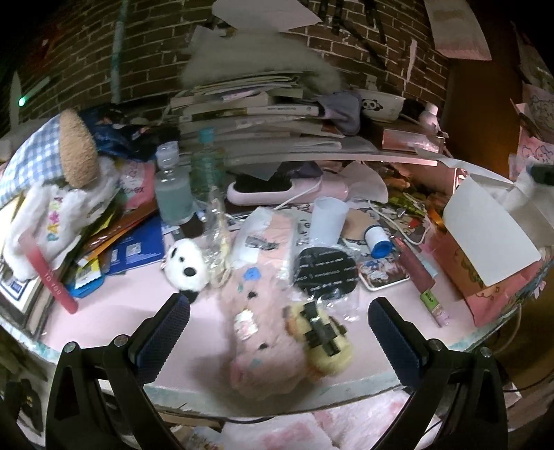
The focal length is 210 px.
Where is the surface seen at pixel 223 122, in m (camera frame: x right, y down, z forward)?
(-0.087, -0.186, 0.305)

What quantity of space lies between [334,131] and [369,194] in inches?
5.06

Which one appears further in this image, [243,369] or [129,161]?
[129,161]

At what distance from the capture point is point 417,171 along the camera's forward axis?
0.398m

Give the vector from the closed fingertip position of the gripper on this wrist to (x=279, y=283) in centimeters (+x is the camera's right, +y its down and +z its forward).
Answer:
(0.3, 0.5, 4.5)

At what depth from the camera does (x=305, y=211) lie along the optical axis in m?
0.318

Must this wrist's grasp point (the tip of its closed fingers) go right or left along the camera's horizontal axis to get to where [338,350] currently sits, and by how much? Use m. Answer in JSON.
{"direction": "right", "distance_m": 0.046}

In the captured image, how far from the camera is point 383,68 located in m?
0.470

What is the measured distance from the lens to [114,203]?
23.6 centimetres

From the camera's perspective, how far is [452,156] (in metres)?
0.318

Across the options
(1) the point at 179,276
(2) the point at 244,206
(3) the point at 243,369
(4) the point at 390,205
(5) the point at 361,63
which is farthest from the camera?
(5) the point at 361,63

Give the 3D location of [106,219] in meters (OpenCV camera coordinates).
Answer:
(-0.218, -0.021, 0.208)

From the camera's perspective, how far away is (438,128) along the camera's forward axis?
1.272 feet

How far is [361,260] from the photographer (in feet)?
0.795

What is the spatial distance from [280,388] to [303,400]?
0.122ft

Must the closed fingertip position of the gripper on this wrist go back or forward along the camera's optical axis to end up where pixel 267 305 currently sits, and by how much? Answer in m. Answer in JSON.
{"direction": "forward", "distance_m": 0.020}

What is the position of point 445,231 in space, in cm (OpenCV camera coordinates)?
(31.4, -0.8, 30.5)

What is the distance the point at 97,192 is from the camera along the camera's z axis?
183 millimetres

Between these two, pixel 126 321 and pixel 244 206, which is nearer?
pixel 126 321

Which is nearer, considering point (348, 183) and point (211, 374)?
point (211, 374)

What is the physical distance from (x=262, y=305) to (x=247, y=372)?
5.2 centimetres

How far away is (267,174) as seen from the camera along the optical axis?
29.0 cm

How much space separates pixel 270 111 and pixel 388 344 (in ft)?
1.192

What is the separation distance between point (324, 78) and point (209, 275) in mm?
469

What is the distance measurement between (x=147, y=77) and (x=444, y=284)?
867 mm

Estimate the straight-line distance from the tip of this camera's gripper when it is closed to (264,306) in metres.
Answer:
0.027

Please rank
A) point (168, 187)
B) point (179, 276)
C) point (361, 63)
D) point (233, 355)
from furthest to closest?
point (361, 63), point (168, 187), point (179, 276), point (233, 355)
